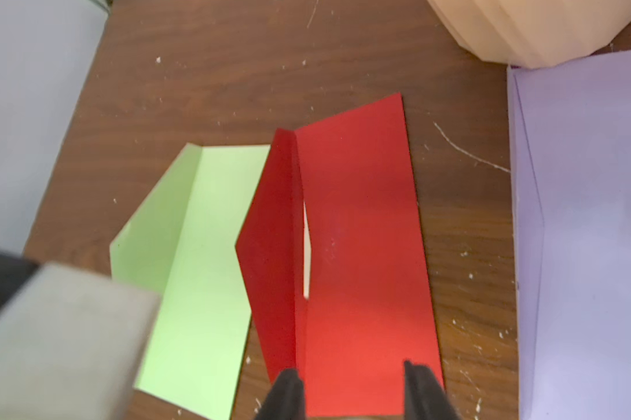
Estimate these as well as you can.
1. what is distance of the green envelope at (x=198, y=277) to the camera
39.2 cm
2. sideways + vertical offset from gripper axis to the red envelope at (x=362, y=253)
1.8 cm right, then 11.1 cm down
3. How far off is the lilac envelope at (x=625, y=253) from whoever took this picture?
24.1 cm
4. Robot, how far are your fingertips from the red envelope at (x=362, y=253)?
22.5 cm
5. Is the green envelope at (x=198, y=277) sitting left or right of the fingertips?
left
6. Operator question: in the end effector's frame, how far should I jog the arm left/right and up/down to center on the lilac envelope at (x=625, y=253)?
17.8 cm right, then 6.3 cm down
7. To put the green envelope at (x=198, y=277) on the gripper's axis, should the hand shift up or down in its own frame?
down
